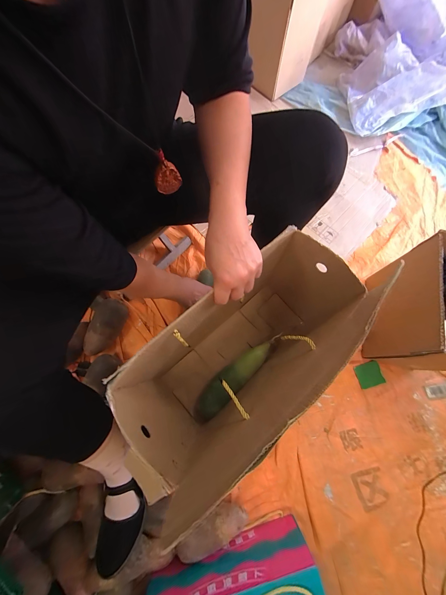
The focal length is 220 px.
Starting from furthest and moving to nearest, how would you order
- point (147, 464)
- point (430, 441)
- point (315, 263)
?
point (430, 441) > point (315, 263) > point (147, 464)

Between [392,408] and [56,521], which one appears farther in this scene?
[392,408]

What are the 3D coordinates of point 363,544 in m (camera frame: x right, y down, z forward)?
(0.331, 0.582, 0.518)

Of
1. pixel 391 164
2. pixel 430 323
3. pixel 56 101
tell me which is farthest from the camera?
pixel 391 164

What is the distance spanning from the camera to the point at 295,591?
0.390 meters

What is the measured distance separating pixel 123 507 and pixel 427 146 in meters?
1.536

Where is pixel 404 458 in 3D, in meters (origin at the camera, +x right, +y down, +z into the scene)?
(0.481, 0.427, 0.581)

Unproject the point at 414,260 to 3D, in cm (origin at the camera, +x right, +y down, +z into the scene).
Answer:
(44.6, -8.7, 51.1)

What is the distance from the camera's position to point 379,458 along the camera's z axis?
58.2 centimetres

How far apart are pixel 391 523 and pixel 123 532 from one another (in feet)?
2.053

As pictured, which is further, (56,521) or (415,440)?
(415,440)

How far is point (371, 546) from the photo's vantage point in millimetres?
518

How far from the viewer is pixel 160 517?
1.556ft

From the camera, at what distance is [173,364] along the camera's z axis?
51.6cm

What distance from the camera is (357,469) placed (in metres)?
0.568

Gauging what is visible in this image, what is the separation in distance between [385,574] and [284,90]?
1.575m

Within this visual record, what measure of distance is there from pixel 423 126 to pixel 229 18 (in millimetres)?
1167

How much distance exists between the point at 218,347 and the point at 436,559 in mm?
714

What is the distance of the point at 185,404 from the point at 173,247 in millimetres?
456

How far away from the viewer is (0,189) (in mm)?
164

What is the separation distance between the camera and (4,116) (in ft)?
0.474

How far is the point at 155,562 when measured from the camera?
18.21 inches

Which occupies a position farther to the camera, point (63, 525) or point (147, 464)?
point (63, 525)
